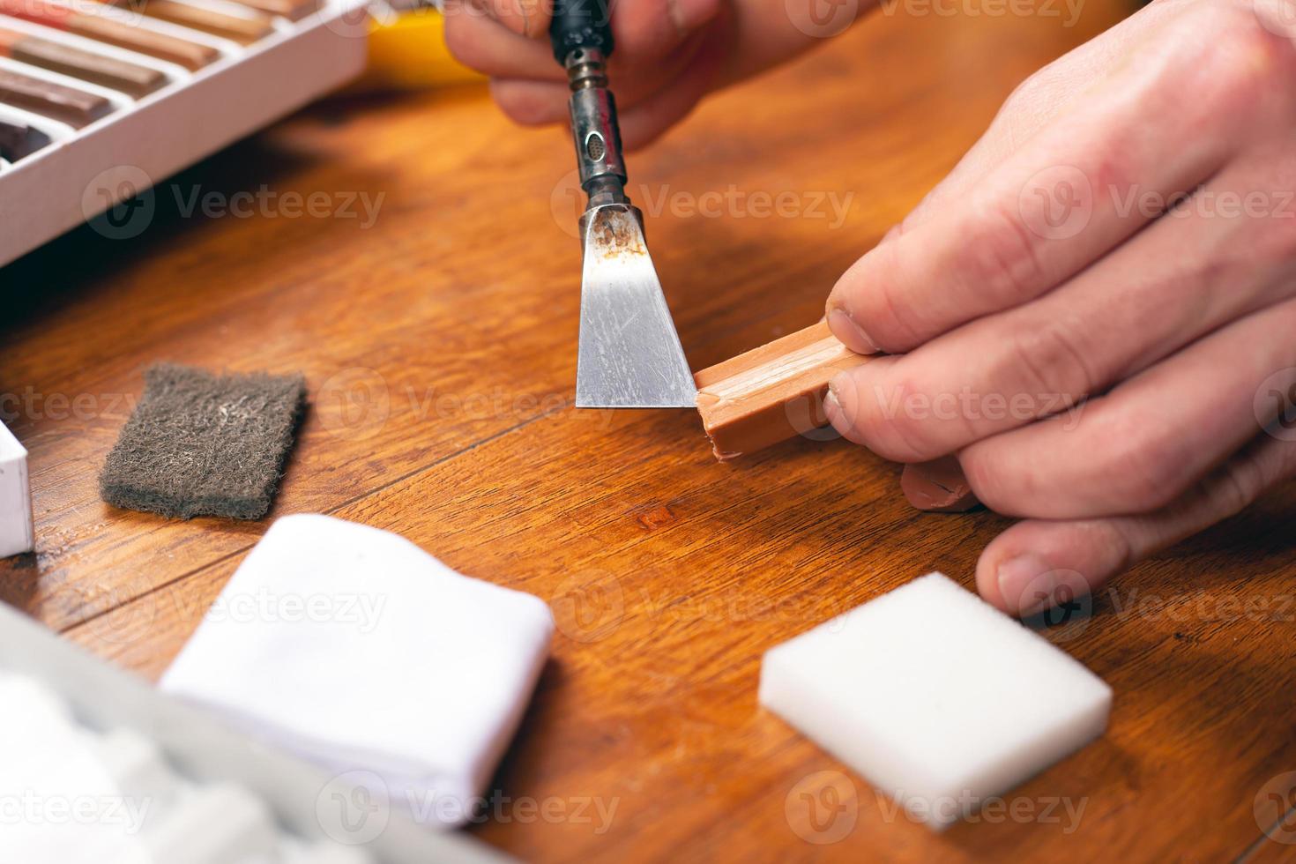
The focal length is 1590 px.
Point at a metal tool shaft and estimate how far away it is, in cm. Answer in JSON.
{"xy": [595, 129], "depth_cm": 30.1}
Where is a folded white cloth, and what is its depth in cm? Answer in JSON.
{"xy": [371, 659], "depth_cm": 23.7}
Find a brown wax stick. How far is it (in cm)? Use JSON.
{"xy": [771, 390], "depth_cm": 27.7}
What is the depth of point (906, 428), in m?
0.27
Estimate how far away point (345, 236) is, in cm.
36.6
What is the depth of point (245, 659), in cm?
23.5
